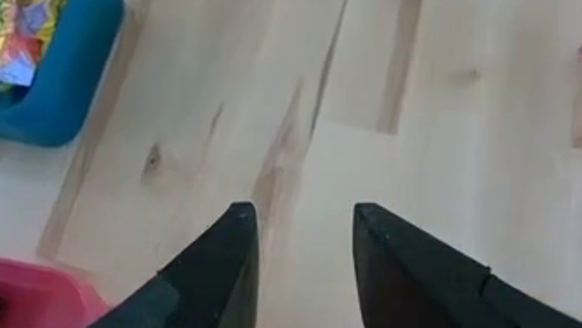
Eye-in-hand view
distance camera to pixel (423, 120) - 0.308 m
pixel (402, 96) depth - 0.314 m
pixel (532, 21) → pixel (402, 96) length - 0.087 m
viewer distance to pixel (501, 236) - 0.286 m
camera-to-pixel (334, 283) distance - 0.285 m
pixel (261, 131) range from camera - 0.314 m
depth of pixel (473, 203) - 0.292 m
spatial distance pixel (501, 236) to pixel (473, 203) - 0.020 m
